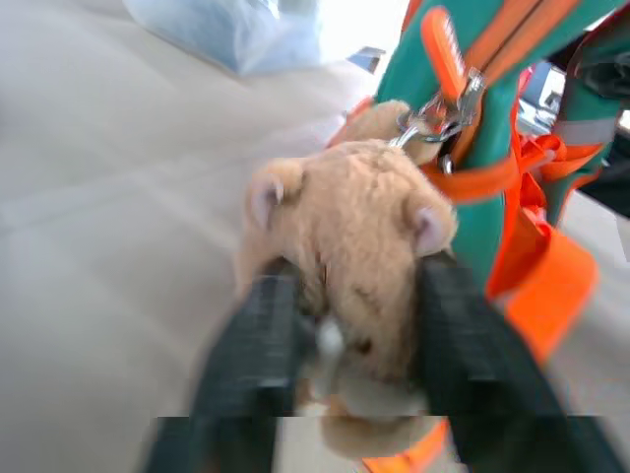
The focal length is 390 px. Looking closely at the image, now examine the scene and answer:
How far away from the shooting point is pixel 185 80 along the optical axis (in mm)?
385

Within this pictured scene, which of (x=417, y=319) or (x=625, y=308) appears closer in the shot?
(x=417, y=319)

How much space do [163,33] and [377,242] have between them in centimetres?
46.2

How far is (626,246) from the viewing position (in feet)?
1.545

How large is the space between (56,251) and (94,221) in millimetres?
28

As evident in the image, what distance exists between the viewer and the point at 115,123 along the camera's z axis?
28.3cm

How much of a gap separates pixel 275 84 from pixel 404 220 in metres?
0.426

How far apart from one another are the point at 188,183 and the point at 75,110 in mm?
106

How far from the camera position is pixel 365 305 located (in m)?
0.080

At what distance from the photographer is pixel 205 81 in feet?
1.318

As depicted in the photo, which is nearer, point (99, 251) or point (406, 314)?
point (406, 314)

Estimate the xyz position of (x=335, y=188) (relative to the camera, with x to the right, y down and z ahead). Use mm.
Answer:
(5, -11, 90)

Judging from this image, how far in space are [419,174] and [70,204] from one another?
19.2cm

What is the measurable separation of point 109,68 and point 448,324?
1.270 ft

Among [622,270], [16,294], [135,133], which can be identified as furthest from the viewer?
[622,270]

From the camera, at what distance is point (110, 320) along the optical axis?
0.163 meters

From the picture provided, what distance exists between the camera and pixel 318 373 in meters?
0.082

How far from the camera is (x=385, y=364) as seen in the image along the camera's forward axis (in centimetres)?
8.2

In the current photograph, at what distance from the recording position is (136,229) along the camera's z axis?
0.209 metres

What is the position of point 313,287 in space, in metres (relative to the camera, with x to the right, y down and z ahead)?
(0.000, 0.011, 0.084)

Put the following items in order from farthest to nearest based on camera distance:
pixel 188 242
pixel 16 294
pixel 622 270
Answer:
pixel 622 270, pixel 188 242, pixel 16 294

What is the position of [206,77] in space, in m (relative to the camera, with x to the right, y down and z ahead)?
(-0.116, -0.171, 0.411)

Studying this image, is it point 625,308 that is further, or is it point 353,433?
point 625,308
